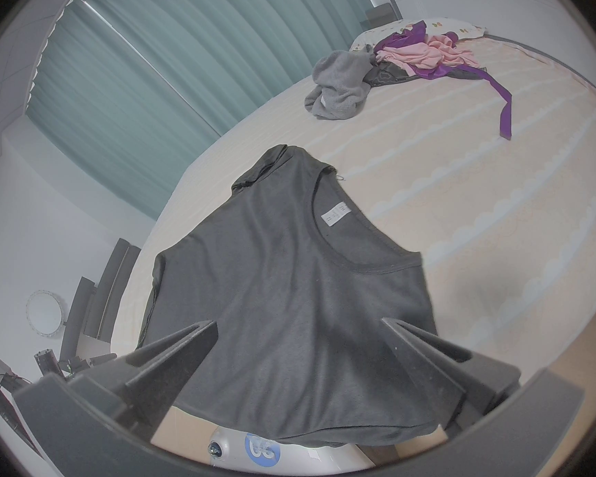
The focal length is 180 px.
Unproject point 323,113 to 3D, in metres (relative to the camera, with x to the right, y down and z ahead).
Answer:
(0.060, -0.286, 0.353)

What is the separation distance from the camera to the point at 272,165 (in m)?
0.36

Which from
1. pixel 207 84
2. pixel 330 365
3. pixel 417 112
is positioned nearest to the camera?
pixel 330 365

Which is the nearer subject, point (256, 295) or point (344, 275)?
point (344, 275)

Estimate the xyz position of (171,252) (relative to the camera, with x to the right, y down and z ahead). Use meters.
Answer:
(-0.372, 0.041, 0.453)

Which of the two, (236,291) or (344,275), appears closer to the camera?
(344,275)

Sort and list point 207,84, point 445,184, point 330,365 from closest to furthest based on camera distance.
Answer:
point 330,365
point 445,184
point 207,84

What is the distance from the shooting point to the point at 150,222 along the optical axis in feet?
6.73

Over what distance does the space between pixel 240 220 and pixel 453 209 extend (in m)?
0.32

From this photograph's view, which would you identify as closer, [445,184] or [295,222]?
[445,184]

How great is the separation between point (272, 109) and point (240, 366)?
96.3 cm

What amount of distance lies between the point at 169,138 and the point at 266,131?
1.47m

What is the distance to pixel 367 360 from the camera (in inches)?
4.74

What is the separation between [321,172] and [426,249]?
180mm

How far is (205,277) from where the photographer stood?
298 mm

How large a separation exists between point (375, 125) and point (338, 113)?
0.10 meters

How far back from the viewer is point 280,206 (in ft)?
0.90

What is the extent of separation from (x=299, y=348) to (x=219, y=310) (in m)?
0.14

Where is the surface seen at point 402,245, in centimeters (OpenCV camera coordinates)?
(10.1, 0.7, 15.7)

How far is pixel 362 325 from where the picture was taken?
5.40 inches

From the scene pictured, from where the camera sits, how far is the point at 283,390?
13.7 cm

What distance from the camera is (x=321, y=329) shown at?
0.499 feet

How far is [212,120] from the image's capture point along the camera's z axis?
1284 mm
